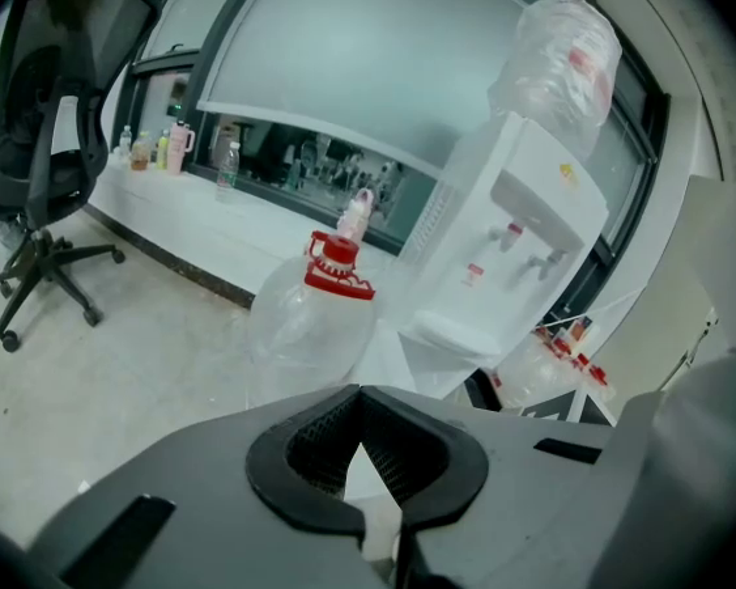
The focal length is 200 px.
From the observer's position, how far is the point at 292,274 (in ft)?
1.03

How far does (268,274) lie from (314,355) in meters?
0.45

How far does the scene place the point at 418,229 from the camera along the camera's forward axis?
48.1 centimetres

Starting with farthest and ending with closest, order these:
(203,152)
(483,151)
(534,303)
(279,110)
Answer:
(203,152), (279,110), (534,303), (483,151)

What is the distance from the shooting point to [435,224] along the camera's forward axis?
1.200ft

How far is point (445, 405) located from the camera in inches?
3.18

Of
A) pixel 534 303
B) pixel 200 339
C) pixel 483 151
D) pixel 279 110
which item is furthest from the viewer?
pixel 279 110

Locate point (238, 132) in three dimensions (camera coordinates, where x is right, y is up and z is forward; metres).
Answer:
(-0.694, 0.887, 0.760)

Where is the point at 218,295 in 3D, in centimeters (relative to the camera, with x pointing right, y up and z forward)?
(-63.1, -0.6, 71.1)

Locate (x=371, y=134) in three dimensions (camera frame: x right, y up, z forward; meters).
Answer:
(0.026, 0.675, 0.695)

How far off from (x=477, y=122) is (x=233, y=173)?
3.288ft

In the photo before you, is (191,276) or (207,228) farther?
(191,276)

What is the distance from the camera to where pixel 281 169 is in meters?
0.87

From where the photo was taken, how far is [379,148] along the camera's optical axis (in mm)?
723

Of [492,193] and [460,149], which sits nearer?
[492,193]

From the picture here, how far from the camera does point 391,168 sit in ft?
2.70

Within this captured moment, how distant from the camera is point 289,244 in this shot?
2.043 ft

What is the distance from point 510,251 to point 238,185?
109.8 cm

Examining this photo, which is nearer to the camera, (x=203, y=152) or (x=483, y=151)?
(x=483, y=151)

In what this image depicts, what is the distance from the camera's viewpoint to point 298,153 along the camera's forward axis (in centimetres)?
82.7

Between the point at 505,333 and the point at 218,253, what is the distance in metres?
0.94

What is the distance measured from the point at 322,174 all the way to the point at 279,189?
235 millimetres

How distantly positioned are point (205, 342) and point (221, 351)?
69mm
